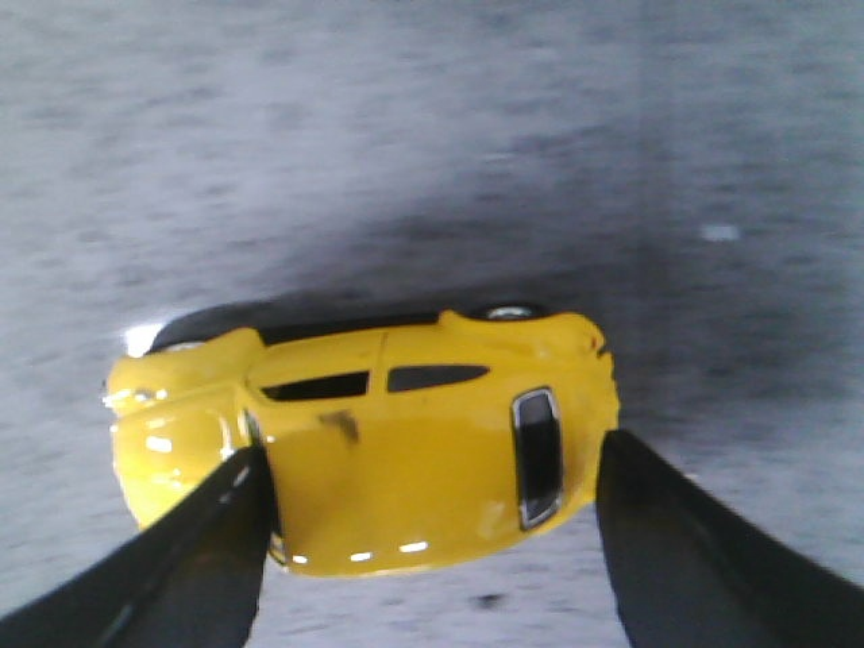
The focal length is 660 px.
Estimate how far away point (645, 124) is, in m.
0.14
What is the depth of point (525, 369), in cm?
11.4
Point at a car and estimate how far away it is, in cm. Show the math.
Pixel: (429, 439)
Endpoints: (115, 463), (616, 426)
Apparent size = √((616 − 115)² + (463 − 426)²) = 502 px
True size ≈ 9.0 cm
Depth = focal length × true size ÷ apparent size = 660 × 9.0 ÷ 502 = 11.8 cm
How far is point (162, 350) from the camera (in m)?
0.13
